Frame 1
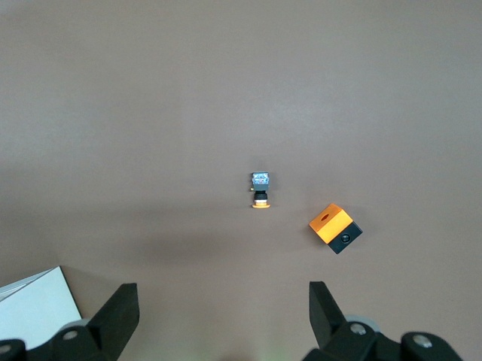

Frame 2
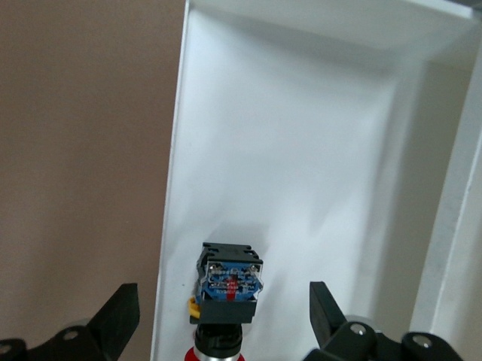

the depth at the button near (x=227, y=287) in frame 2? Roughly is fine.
18 cm
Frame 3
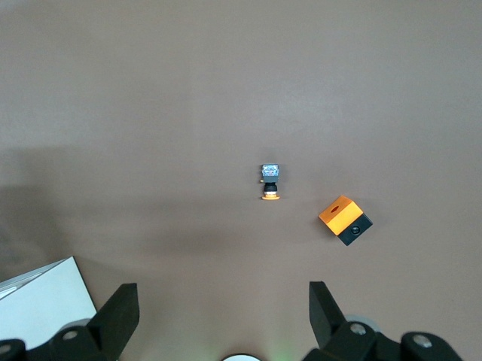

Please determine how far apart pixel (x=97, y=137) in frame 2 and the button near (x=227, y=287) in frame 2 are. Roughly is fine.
20 cm
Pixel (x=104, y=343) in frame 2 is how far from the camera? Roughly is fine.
11 cm
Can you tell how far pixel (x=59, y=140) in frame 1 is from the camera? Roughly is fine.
64 cm
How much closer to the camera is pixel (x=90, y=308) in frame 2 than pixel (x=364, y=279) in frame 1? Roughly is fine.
36 cm
